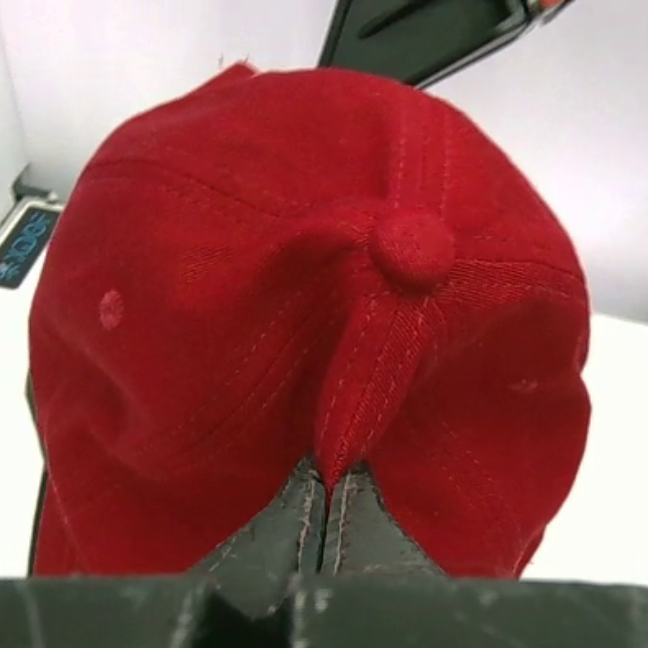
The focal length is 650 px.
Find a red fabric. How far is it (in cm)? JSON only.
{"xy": [299, 263], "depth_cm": 12.7}
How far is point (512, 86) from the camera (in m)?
0.526
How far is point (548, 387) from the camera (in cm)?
15.7
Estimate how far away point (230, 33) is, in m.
0.511
